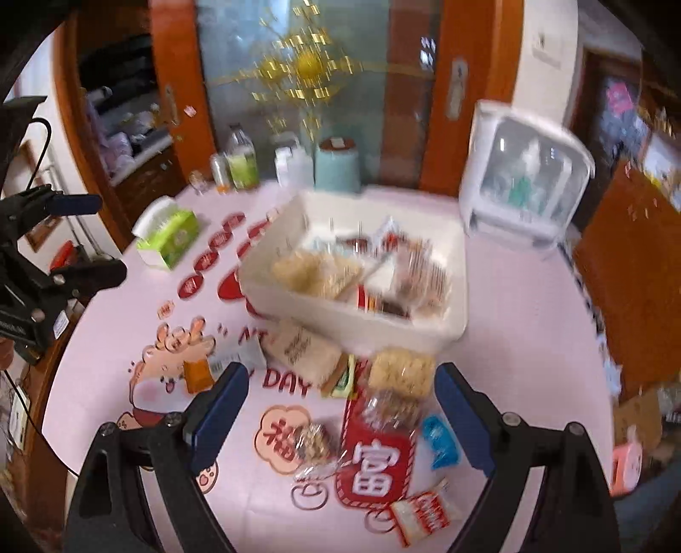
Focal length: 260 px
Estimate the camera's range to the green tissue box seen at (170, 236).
~44.4 centimetres
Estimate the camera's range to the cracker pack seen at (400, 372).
~31.6 centimetres
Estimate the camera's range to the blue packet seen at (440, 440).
~26.0 centimetres
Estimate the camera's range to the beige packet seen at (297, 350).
~34.2 centimetres
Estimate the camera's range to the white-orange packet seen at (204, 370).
~31.9 centimetres
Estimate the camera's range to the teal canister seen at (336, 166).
~53.5 centimetres
